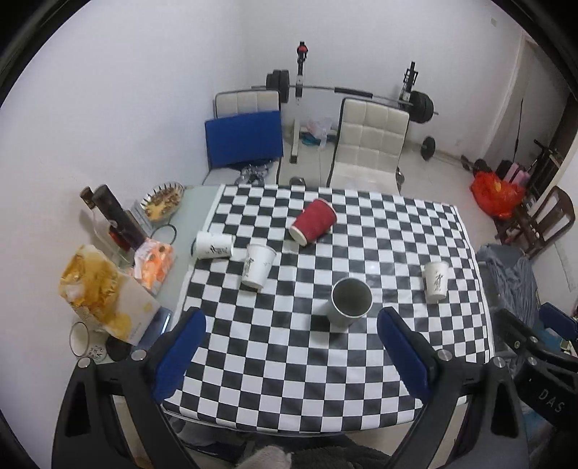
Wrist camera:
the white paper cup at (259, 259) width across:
6 centimeters
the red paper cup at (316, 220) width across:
8 centimeters
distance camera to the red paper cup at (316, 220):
56 centimeters
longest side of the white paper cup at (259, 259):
10 centimeters
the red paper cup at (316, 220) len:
13 centimeters
